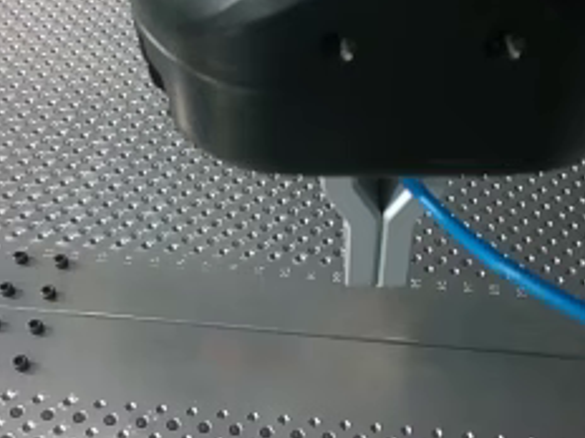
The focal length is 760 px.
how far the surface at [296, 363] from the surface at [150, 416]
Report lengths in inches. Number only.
4.1

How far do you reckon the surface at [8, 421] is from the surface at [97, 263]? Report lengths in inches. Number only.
5.4

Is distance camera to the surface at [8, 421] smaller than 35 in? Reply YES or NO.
YES.

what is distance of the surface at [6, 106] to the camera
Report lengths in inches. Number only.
28.0

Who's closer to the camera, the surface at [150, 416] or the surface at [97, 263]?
surface at [150, 416]

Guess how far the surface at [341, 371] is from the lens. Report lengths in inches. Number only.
20.6

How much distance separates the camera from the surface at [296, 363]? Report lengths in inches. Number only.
20.7

